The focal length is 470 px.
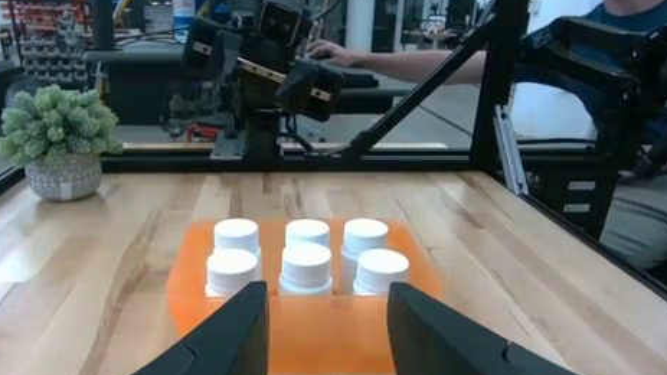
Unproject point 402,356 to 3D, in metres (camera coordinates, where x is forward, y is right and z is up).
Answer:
(0.094, 0.014, -0.034)

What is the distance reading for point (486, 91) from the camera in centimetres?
79.2

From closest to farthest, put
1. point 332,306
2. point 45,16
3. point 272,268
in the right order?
1. point 332,306
2. point 272,268
3. point 45,16

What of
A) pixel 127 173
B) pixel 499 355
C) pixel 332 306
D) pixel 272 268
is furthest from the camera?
pixel 127 173

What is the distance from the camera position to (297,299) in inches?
12.76

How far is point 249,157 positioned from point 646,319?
1.763 ft

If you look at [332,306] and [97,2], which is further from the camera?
[97,2]

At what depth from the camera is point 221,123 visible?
2.582 feet

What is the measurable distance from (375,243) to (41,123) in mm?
468

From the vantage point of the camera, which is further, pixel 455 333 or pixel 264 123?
pixel 264 123

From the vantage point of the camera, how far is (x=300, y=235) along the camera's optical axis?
38.0cm

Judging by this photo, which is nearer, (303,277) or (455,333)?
(455,333)

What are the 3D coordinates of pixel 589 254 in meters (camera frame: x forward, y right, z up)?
(0.532, 0.278, -0.074)

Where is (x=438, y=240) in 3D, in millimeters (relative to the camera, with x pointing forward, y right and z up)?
(536, 117, -60)

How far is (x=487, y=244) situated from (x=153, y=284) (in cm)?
36.0

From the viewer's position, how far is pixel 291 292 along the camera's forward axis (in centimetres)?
35.8

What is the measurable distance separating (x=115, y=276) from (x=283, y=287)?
187mm

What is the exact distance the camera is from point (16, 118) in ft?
1.85

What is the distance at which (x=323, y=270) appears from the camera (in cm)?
35.8

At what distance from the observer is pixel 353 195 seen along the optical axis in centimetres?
65.3

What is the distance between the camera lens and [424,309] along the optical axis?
0.297 ft

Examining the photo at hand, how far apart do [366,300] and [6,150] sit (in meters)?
0.52

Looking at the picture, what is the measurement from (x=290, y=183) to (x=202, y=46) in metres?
0.23
